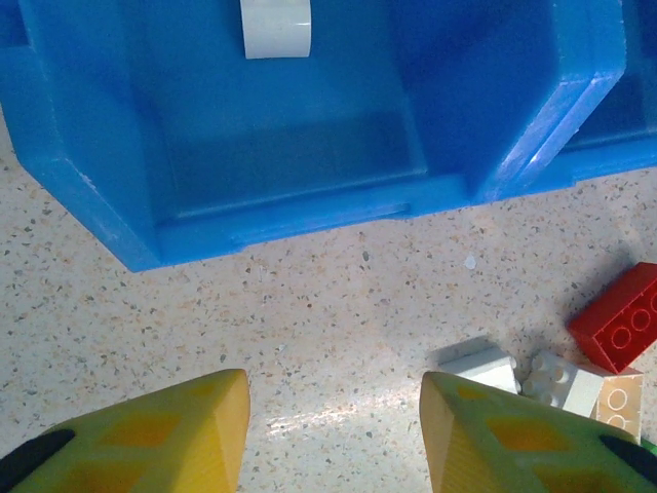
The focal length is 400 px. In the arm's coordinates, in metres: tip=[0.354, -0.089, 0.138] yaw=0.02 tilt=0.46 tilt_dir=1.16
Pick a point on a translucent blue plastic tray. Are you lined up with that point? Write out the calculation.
Translucent blue plastic tray: pixel (188, 149)
Spot straight below the gripper: (288, 295)
Error right in the image ≈ -0.049 m
Error up in the image ≈ 0.076 m
Image right, in the arm's axes = (cos(yaw), sin(yaw)) = (cos(0.02), sin(0.02)) = (1.000, 0.020)
Image up, in the arm's axes = (-sin(yaw), cos(yaw)) = (-0.020, 1.000)
Move = error right × image right + error up × image up = -0.049 × (1.000, 0.020) + 0.076 × (-0.020, 1.000) = (-0.051, 0.075) m
New position = tip + move = (0.354, -0.089) + (-0.051, 0.075) = (0.303, -0.014) m
Distance to move = √((-0.051)² + 0.075²) = 0.091 m
Lined up (within 0.02 m)? 0.091 ≥ 0.02, so no
